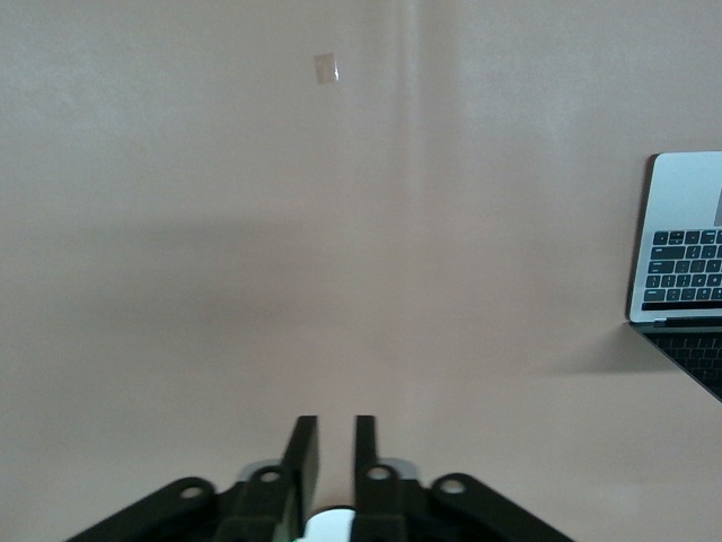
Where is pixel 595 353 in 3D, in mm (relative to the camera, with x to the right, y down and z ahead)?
(307, 104, 579)

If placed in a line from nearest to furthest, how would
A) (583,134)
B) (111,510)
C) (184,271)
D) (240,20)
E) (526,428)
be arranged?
1. (240,20)
2. (583,134)
3. (184,271)
4. (526,428)
5. (111,510)

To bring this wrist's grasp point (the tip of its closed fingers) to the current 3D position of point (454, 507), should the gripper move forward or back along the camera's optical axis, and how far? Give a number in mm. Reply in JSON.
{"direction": "back", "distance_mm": 62}

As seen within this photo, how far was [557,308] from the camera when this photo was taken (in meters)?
0.560

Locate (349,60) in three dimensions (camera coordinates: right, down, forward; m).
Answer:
(-0.017, -0.232, 0.468)

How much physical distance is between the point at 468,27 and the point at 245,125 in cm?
26.3

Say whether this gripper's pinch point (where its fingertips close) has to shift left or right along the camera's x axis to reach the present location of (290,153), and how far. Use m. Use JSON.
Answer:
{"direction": "left", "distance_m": 0.074}

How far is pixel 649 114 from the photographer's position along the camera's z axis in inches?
19.09

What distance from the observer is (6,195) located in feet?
1.694

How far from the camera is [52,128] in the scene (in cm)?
49.2

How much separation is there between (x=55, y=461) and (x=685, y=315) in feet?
2.935

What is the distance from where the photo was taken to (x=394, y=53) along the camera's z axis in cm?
46.6

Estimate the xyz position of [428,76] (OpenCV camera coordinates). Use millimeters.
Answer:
(69, -217, 473)

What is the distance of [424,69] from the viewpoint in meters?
0.470

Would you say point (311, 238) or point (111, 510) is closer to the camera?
point (311, 238)

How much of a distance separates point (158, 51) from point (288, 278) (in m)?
0.287

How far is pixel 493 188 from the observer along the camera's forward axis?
1.676 feet

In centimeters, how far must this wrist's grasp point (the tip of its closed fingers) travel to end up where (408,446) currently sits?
50.2

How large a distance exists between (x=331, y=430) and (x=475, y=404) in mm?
205

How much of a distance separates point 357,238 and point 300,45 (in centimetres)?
21.9

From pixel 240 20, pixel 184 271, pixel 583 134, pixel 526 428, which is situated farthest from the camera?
pixel 526 428

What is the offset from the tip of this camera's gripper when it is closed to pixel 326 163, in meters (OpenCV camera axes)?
(-0.033, -0.192, 0.338)

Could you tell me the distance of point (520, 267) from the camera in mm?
542

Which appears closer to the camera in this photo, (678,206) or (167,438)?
(678,206)

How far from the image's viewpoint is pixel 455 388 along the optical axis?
0.596 m

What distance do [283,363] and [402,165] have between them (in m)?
0.297

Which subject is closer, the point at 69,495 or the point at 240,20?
the point at 240,20
